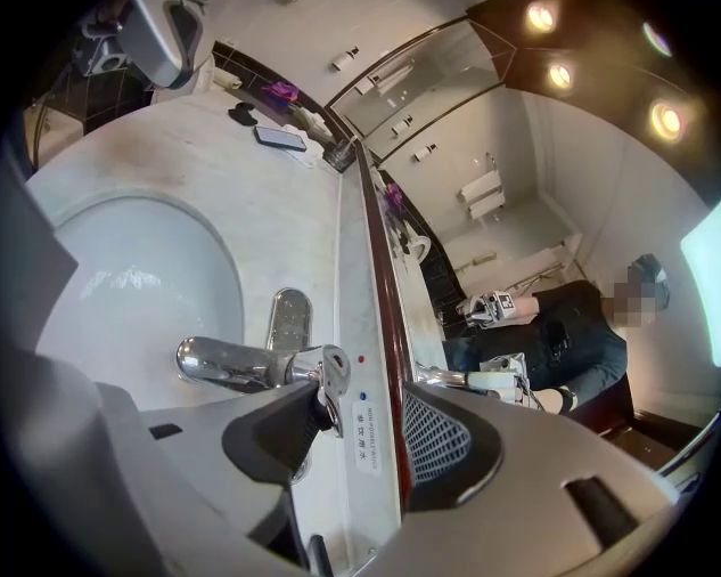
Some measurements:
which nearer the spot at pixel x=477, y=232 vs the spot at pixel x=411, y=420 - the spot at pixel x=411, y=420
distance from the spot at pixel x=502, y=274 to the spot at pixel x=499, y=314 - 130 centimeters
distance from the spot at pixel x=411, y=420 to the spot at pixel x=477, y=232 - 193 centimeters
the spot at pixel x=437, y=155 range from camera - 99 centimeters
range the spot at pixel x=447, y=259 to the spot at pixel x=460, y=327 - 87 centimeters
